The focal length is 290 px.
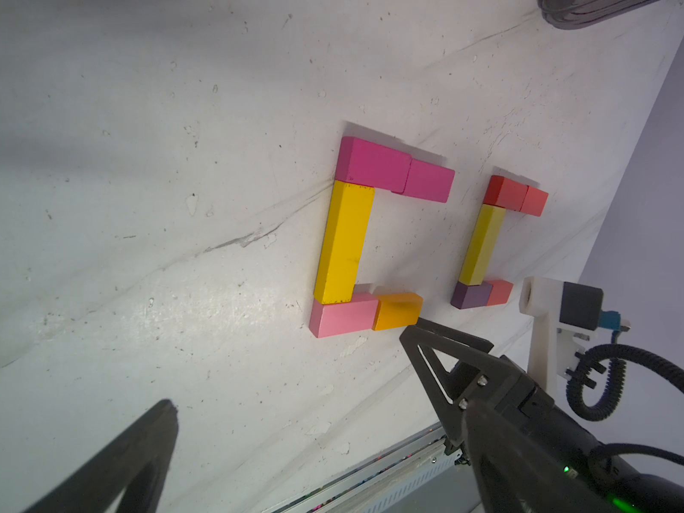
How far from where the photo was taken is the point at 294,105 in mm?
176

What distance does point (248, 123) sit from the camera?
0.538 feet

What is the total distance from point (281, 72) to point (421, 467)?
53.6cm

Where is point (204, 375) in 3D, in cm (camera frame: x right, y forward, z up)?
(-9.8, 19.9, -7.9)

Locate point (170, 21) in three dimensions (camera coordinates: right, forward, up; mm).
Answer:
(-82, 130, 104)

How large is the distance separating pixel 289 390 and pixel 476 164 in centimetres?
27.4

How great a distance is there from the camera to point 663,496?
7.36 inches

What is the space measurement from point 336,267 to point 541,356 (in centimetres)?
18.0

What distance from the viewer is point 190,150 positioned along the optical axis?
151mm

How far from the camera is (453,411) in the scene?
227mm

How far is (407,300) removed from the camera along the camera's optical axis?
28.4 centimetres

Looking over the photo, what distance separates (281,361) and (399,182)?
6.53 inches

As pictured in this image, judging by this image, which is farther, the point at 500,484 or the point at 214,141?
the point at 214,141

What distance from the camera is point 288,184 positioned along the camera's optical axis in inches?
7.51

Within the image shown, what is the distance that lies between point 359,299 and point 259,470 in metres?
0.176

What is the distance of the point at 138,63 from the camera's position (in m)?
0.128

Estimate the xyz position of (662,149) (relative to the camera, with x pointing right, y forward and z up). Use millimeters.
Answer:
(580, 562, 183)

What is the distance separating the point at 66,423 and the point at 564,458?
0.330m

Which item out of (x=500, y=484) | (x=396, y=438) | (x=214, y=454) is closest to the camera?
(x=500, y=484)

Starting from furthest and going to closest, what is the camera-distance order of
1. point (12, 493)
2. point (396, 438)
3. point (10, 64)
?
point (396, 438)
point (12, 493)
point (10, 64)

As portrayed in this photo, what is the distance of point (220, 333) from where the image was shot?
19.7 cm

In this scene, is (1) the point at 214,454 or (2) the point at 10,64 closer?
(2) the point at 10,64

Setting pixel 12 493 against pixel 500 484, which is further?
pixel 12 493
